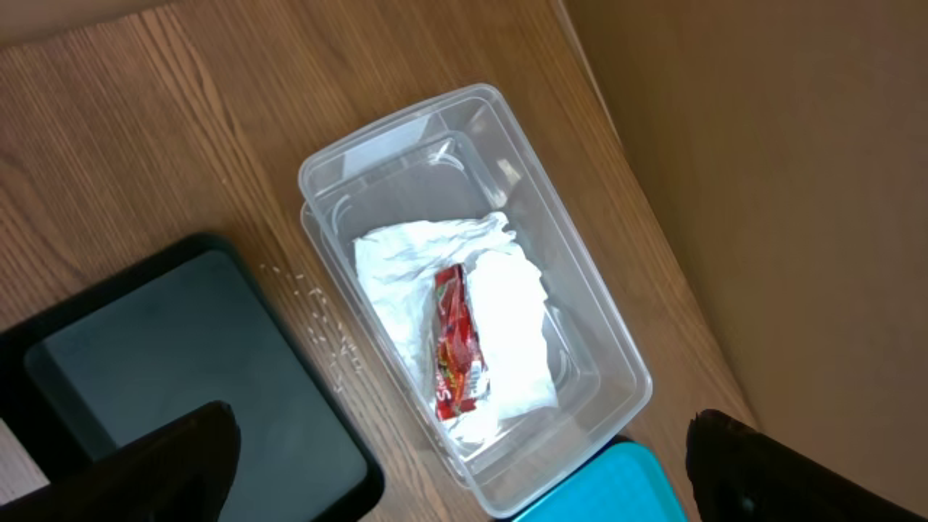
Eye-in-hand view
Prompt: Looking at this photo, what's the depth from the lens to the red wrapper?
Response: Looks like 16.1 inches.

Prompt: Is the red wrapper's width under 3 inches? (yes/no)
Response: yes

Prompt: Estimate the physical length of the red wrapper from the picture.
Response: Estimated 5.1 inches.

